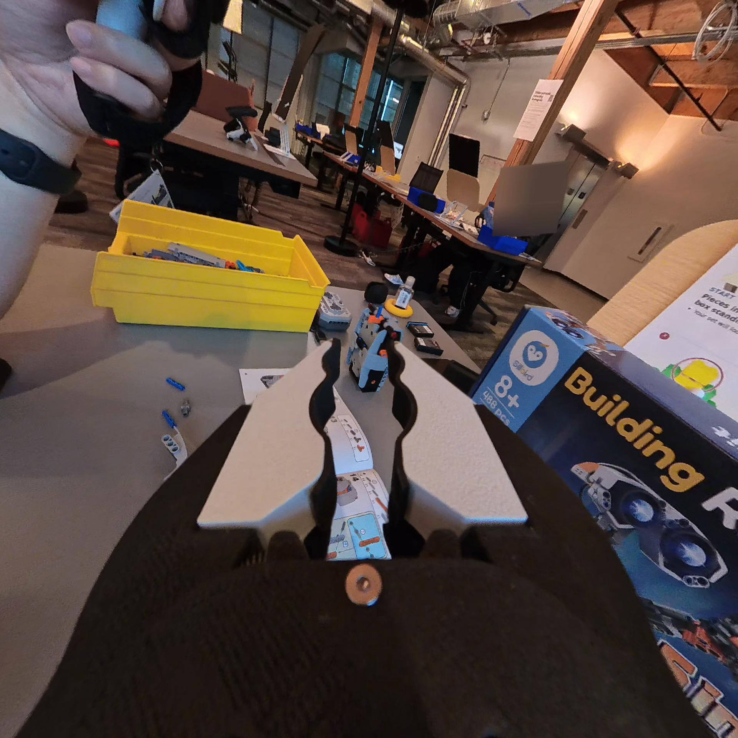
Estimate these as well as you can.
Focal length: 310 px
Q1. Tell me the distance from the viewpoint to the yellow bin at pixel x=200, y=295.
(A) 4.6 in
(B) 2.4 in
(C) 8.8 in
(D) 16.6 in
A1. (D)

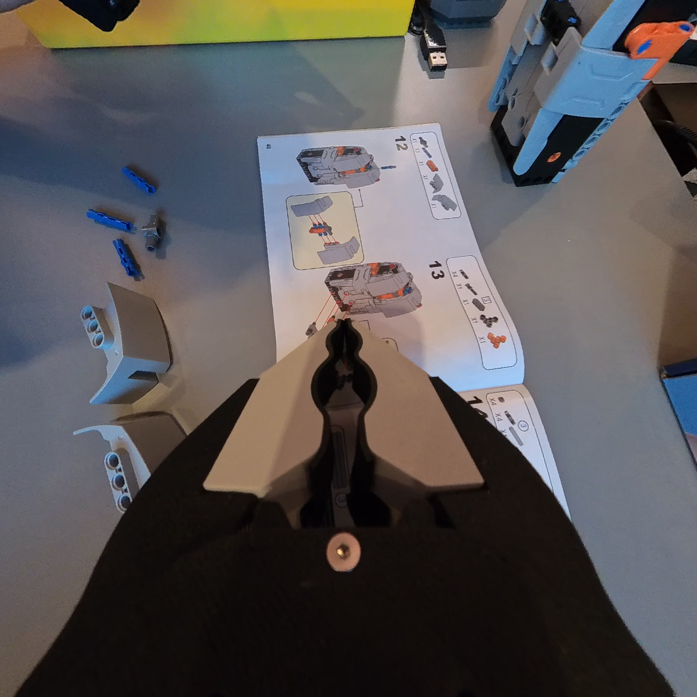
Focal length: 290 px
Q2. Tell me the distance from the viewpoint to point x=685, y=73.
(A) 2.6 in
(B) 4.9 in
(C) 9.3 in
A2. (C)

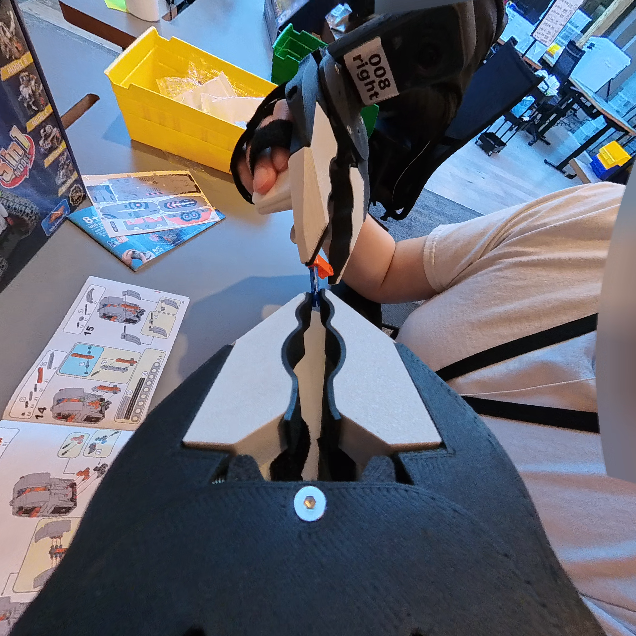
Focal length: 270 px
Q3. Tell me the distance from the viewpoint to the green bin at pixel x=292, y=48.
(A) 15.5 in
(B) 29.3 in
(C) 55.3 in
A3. (B)

